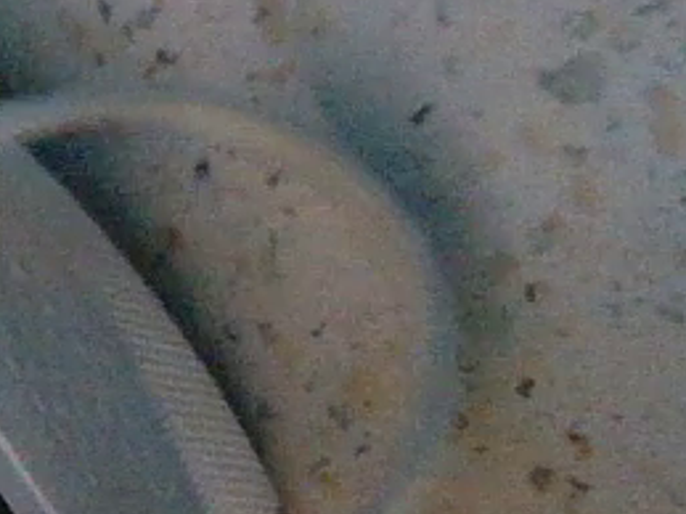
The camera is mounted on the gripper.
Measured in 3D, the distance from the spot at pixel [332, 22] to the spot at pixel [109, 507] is 43 mm.
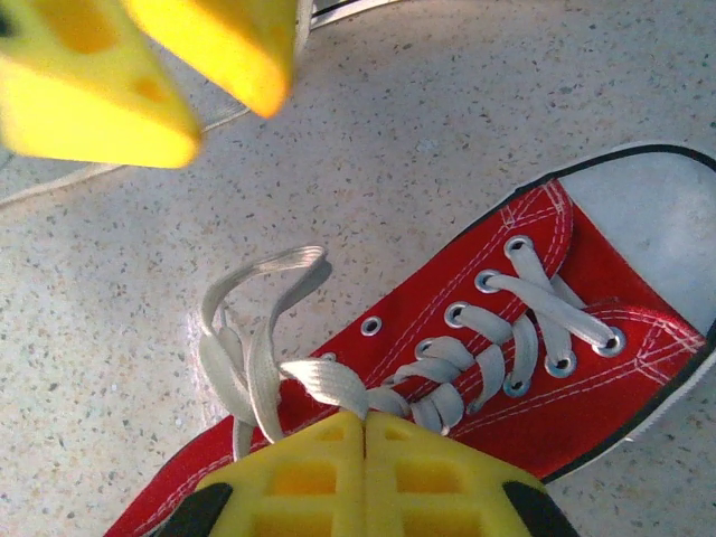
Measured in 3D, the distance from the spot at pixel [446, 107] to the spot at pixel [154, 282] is 174 mm.
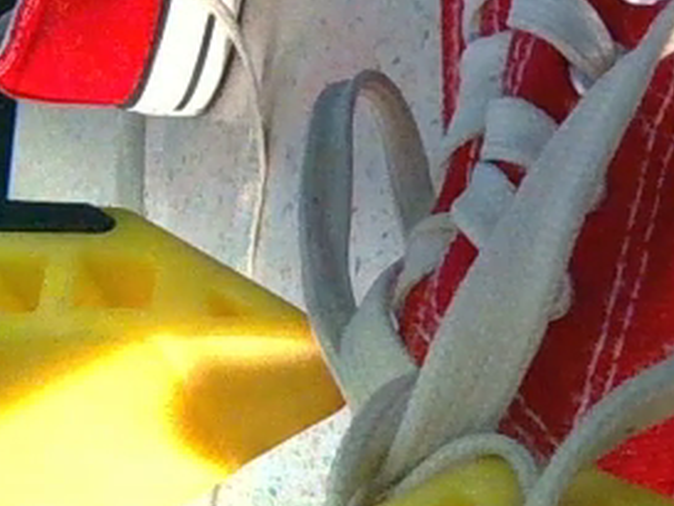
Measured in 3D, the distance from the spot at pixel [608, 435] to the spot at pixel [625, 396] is 4 mm.
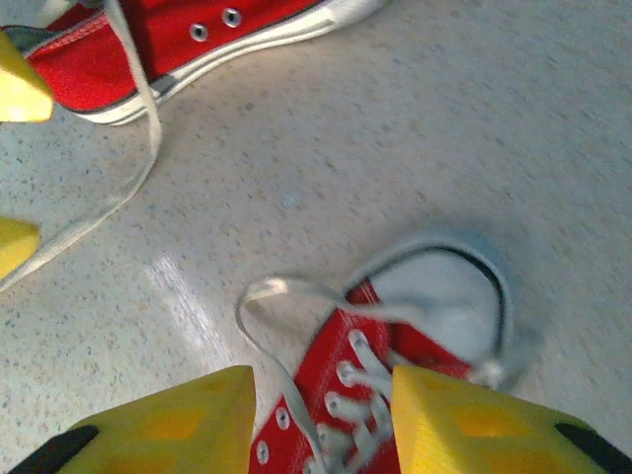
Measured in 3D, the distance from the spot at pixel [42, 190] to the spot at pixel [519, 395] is 329 mm.
